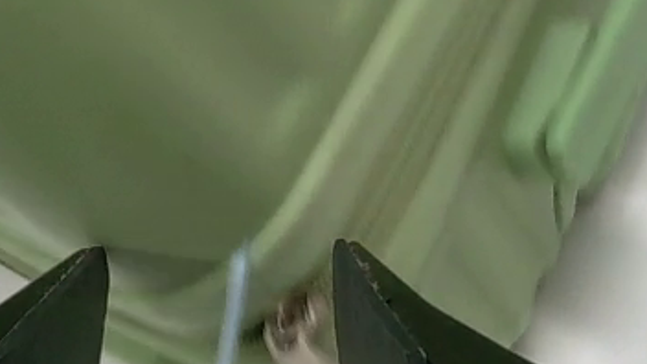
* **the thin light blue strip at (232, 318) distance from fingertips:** 2.3 cm
